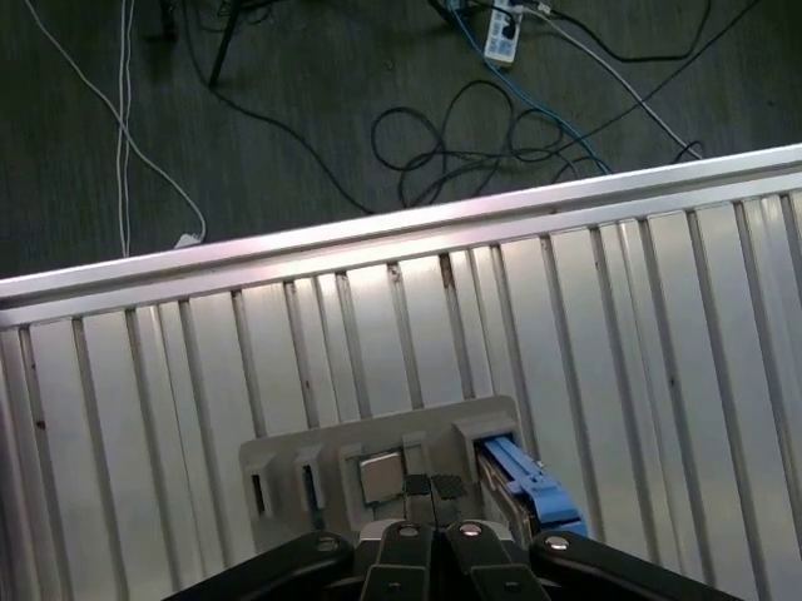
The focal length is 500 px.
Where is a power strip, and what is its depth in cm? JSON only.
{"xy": [499, 46], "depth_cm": 122.8}
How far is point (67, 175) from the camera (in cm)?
119.5
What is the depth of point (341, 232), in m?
0.38
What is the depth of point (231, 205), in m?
1.20
